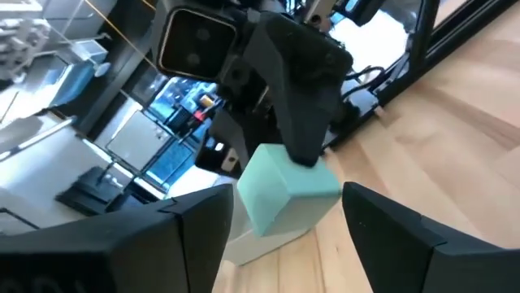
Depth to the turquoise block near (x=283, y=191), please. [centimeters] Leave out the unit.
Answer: 9.8
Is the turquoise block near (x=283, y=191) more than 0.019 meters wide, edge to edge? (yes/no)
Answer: Yes.
